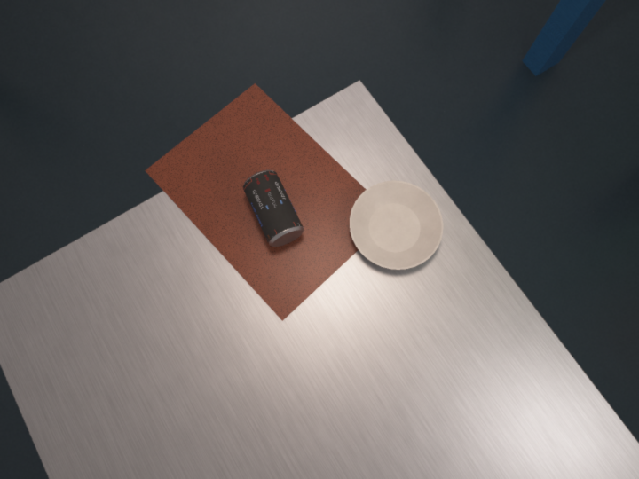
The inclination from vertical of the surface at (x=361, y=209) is 55°.
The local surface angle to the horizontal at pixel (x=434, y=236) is 35°.
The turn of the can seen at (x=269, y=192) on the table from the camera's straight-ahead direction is 24°.
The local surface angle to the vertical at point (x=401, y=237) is 90°.
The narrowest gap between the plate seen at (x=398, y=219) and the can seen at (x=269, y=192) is 8 cm.
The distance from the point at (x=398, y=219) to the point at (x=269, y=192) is 24 cm.
